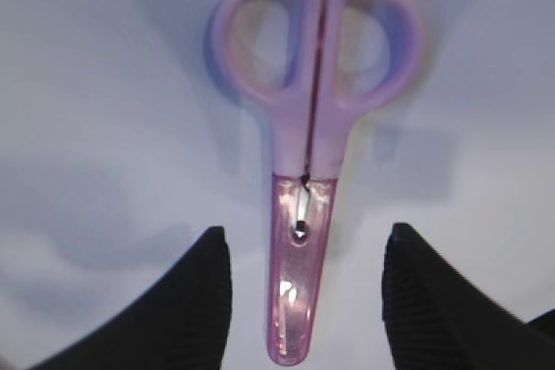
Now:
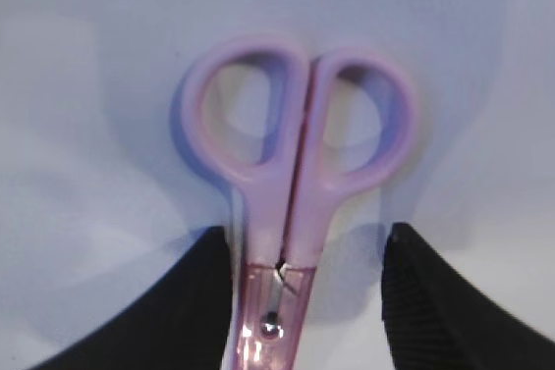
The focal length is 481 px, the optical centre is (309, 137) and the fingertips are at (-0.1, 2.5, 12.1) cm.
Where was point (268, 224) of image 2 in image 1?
[293, 141]
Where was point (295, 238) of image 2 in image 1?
[317, 153]
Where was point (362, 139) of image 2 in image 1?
[373, 63]
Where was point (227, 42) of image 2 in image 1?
out of view
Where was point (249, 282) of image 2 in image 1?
[279, 193]
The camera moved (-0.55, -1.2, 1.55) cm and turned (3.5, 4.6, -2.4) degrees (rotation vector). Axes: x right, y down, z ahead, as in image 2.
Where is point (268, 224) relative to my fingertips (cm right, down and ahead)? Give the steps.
Same point in image 1: (293, 141)
Lens distortion: small
Corrected for the turn = (293, 141) rotated by (-3.5, -4.6, 2.4) degrees = (253, 169)
Disparity in y = 169 - 224 = -55 px
Pixels from centre = 169 - 137 = 32 px
Depth = (focal length * move down - pixels from centre * move ahead) / disparity = (481 * (-1.2) - 32 * 1.55) / (-55) = (-577.2 - 49.6) / (-55) = -626.8 / (-55) = 11.4 cm
Right of the camera = (x - centre x) * depth / focal length = (268 - 309) * 11.4 / 481 = -1.0 cm
Down from the camera = (y - centre y) * depth / focal length = (224 - 137) * 11.4 / 481 = 2.1 cm
From the fingertips = (right, down, depth) - fingertips = (-1.0, 2.1, 11.4) - (-0.1, 2.5, 12.1) = (-0.9, -0.4, -0.7) cm
Between the fingers? yes
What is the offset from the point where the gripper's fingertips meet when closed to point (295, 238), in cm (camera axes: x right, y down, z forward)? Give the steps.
Same point in image 1: (317, 153)
Lens distortion: small
Corrected for the turn = (317, 153) rotated by (-3.5, -4.6, 2.4) degrees = (277, 182)
Disparity in y = 182 - 238 = -56 px
Pixels from centre = 182 - 137 = 45 px
Depth = (focal length * move down - pixels from centre * move ahead) / disparity = (481 * (-1.2) - 45 * 1.55) / (-56) = (-577.2 - 69.75) / (-56) = -646.95 / (-56) = 11.6 cm
Right of the camera = (x - centre x) * depth / focal length = (295 - 309) * 11.6 / 481 = -0.3 cm
Down from the camera = (y - centre y) * depth / focal length = (238 - 137) * 11.6 / 481 = 2.4 cm
From the fingertips = (right, down, depth) - fingertips = (-0.3, 2.4, 11.6) - (-0.1, 2.5, 12.1) = (-0.2, -0.1, -0.5) cm
Between the fingers? yes
